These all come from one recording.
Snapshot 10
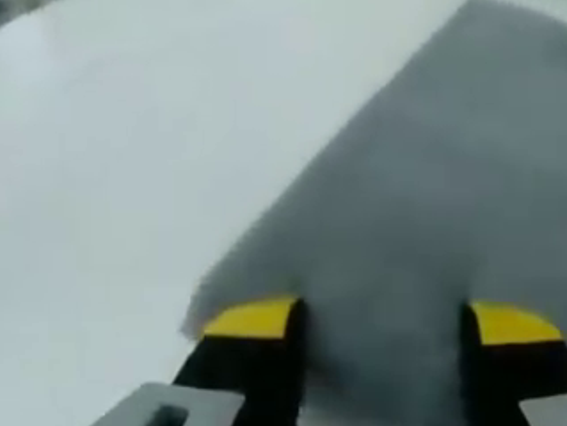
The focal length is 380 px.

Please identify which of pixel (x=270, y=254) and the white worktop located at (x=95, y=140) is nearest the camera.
pixel (x=270, y=254)
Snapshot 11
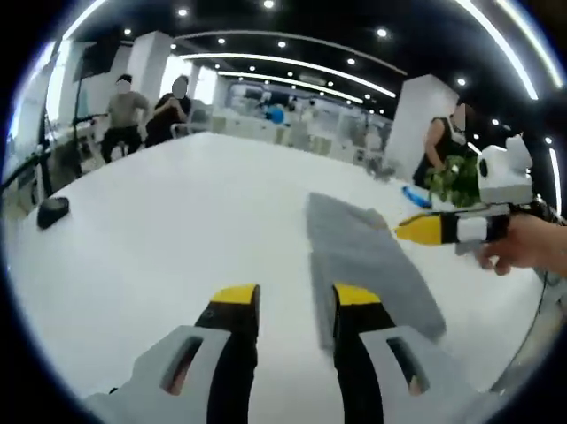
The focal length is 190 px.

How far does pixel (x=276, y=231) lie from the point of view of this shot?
~307 millimetres
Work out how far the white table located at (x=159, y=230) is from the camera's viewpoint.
~230 millimetres
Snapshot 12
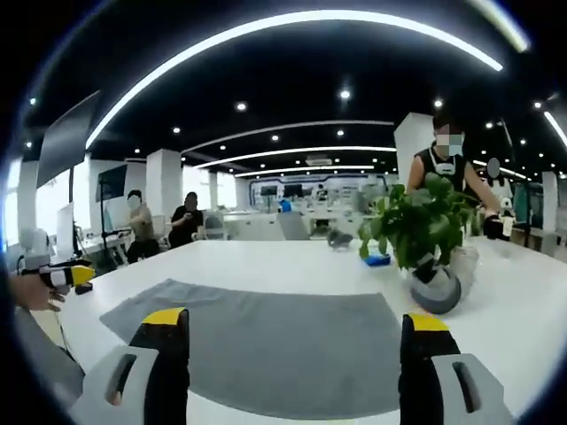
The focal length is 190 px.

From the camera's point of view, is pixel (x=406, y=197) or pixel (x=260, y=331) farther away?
pixel (x=406, y=197)
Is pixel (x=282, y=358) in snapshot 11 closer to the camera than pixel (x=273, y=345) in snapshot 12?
yep
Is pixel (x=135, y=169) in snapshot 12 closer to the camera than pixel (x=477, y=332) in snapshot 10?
nope
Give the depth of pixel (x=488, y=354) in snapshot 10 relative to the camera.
~78 millimetres
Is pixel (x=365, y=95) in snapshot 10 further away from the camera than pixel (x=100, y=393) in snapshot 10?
yep
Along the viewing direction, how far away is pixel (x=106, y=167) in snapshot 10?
~222 millimetres
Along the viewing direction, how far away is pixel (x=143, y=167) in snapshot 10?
~216 millimetres
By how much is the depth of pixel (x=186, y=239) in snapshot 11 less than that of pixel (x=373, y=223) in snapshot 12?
317 millimetres
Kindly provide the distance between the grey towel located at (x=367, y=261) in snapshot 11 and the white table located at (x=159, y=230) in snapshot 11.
~334 millimetres
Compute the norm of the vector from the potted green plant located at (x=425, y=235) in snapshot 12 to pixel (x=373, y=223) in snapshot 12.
~205 millimetres
